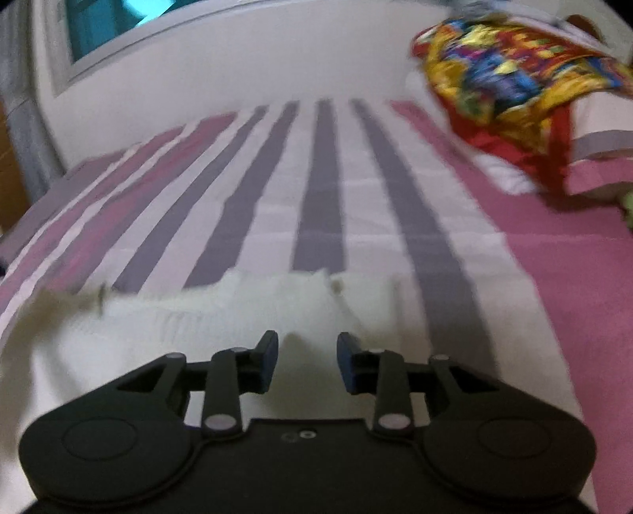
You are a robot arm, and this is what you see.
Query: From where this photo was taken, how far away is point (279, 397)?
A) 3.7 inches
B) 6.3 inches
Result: B
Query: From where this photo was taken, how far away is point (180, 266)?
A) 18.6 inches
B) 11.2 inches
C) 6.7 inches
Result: B
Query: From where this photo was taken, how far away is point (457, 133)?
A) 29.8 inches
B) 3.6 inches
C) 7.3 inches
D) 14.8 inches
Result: D
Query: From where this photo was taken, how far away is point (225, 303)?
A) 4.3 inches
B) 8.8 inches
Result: B
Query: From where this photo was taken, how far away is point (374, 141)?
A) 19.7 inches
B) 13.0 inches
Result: A
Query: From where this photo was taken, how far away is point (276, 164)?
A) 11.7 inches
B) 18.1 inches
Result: B
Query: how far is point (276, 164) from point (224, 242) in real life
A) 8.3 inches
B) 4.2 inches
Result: A
